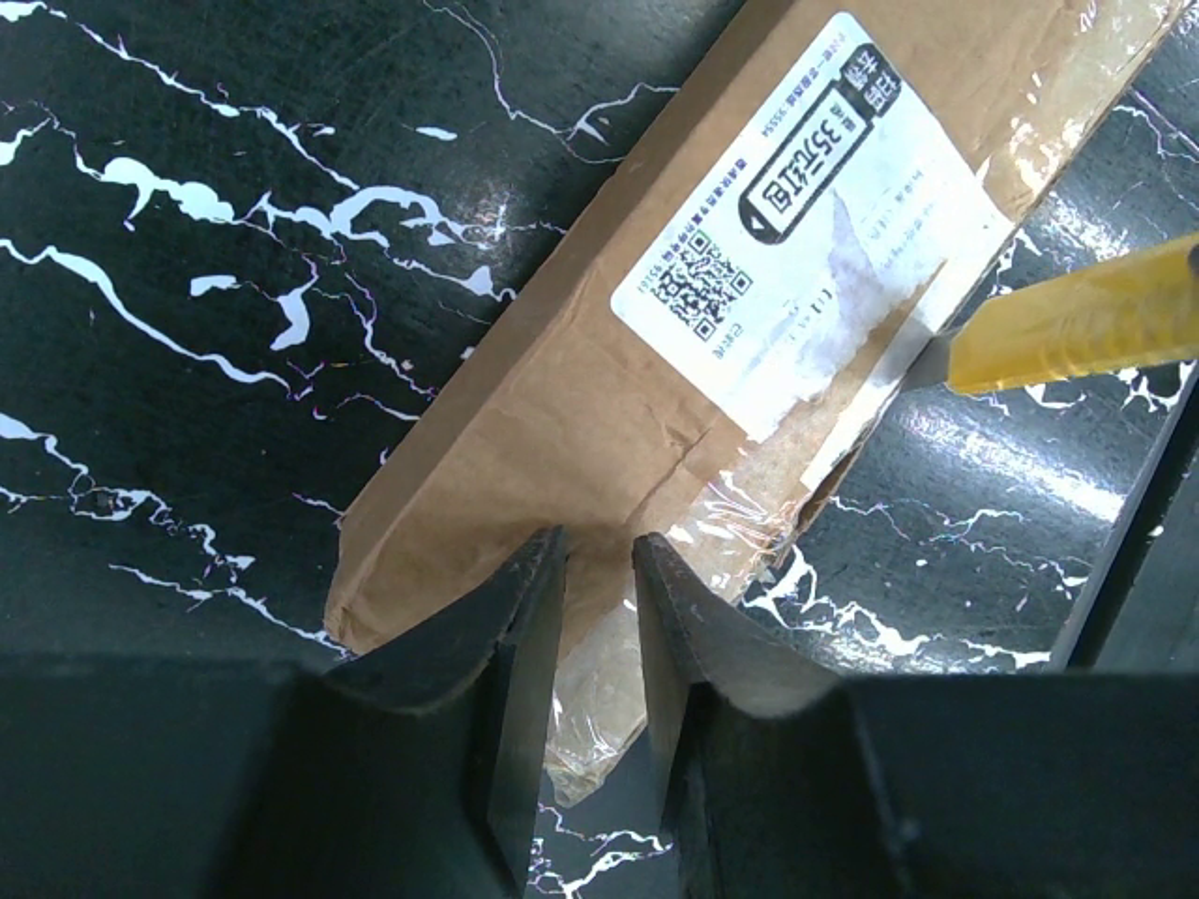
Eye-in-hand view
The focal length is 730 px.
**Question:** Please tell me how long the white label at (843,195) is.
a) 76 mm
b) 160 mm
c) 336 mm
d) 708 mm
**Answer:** a

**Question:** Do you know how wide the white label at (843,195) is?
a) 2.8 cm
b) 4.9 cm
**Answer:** b

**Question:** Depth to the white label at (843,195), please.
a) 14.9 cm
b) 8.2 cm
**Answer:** a

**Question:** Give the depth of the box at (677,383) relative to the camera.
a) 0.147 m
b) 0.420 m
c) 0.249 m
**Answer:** a

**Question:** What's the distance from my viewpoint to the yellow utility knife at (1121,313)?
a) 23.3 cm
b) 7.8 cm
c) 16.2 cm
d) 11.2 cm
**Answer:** d

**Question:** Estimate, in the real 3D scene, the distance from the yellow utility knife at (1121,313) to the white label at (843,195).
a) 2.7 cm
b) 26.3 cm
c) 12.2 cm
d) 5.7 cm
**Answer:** d

